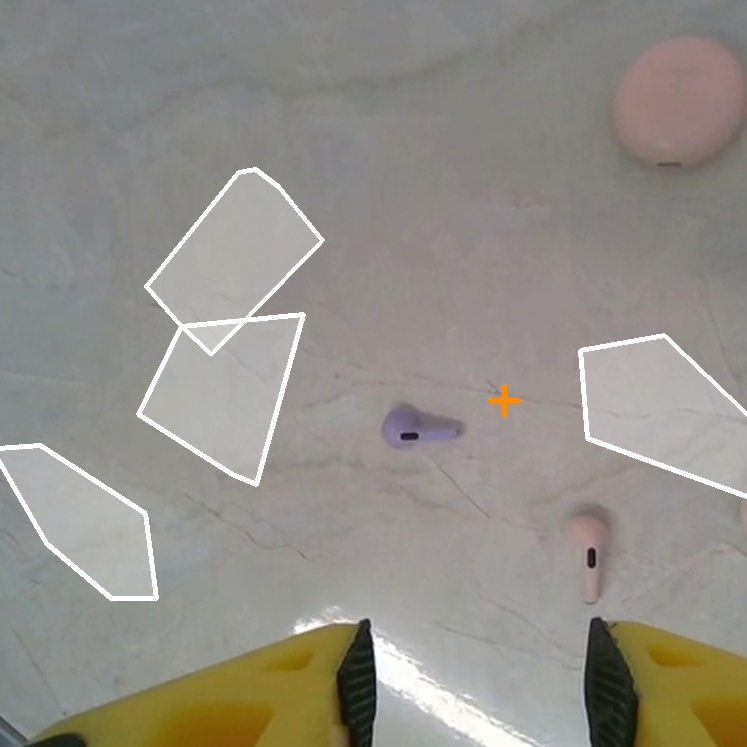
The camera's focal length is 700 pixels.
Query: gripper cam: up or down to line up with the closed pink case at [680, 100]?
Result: Up.
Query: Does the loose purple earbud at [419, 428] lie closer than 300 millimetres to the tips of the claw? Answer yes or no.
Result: Yes.
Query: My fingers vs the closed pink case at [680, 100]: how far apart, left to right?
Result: Right by 76 millimetres.
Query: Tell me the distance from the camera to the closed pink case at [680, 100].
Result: 259 millimetres.
